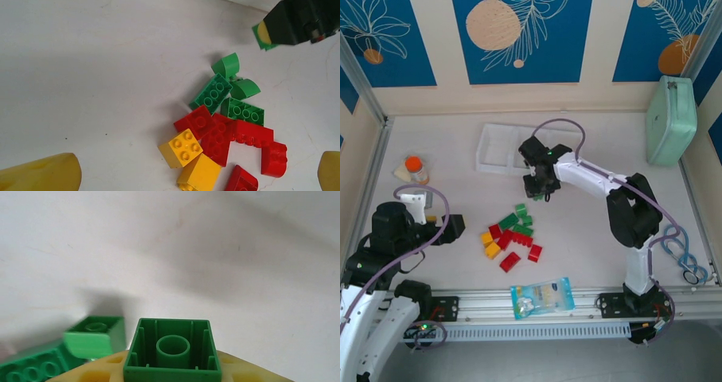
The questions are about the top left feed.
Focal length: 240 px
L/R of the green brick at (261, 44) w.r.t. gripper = right
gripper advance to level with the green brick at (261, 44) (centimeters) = 25.6
